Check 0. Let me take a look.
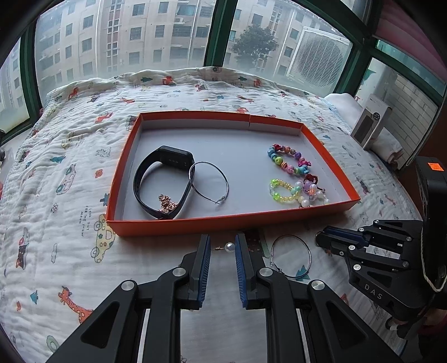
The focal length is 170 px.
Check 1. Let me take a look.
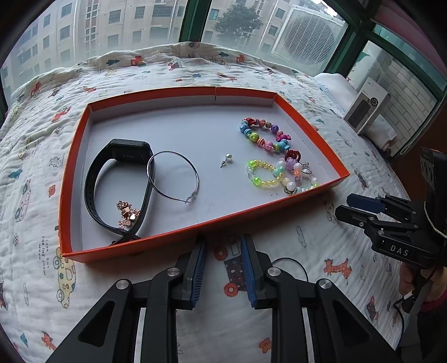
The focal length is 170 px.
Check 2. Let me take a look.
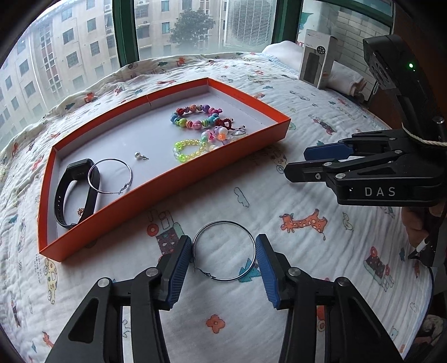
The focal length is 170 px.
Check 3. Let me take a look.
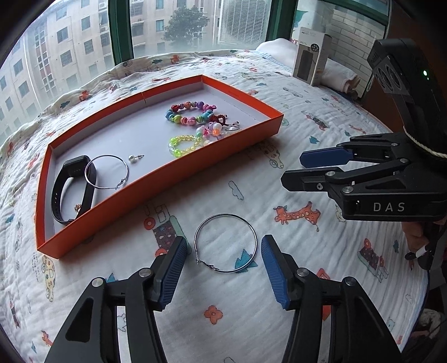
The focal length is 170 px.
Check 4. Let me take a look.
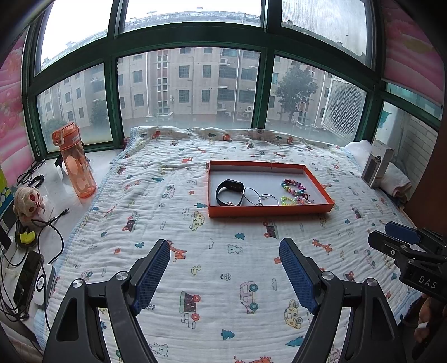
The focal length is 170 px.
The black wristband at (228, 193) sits 413 millimetres from the camera.
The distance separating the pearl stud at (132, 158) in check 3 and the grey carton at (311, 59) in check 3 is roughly 492 millimetres.
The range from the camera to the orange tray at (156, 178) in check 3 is 131 millimetres.
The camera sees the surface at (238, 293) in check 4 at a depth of 227 millimetres.
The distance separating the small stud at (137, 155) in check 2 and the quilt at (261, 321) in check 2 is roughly 202 millimetres.
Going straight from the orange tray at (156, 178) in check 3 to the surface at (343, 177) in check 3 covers 138 millimetres.
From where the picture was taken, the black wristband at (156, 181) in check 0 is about 185 millimetres away.
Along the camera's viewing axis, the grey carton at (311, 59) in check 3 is 311 millimetres out.
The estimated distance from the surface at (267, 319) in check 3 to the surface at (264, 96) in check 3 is 340 millimetres.
